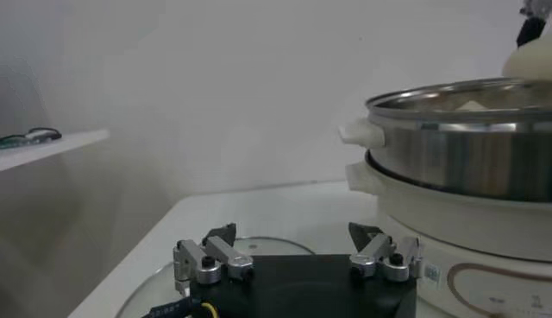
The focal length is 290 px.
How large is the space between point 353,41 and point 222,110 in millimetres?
336

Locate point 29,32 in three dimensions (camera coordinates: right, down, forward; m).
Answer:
(-0.585, -0.310, 0.670)

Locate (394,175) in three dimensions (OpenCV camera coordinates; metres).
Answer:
(0.123, 0.013, 0.296)

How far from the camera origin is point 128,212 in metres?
0.791

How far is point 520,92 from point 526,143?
10.57 inches

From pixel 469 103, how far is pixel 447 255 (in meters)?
0.232

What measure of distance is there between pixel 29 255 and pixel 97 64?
0.636 metres

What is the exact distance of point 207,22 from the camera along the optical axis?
63.4cm

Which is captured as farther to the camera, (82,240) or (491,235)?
(82,240)

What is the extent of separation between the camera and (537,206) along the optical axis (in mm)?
210

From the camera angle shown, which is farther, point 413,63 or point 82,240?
point 82,240

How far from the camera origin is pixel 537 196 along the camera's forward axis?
0.692 ft

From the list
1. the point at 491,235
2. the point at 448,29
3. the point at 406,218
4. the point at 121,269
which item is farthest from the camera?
the point at 448,29

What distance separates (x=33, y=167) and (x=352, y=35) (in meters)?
0.894

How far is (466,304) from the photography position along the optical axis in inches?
10.26

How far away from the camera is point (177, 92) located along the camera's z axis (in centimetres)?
68.3

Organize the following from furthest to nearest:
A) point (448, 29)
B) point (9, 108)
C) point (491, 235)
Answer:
point (9, 108)
point (448, 29)
point (491, 235)

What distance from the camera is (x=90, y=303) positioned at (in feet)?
1.312

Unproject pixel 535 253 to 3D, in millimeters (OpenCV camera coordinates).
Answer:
(205, 71, 223)

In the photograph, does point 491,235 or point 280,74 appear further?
point 280,74

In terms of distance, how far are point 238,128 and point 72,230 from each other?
0.587m

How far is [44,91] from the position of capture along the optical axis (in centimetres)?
70.8

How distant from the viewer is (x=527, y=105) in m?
0.397
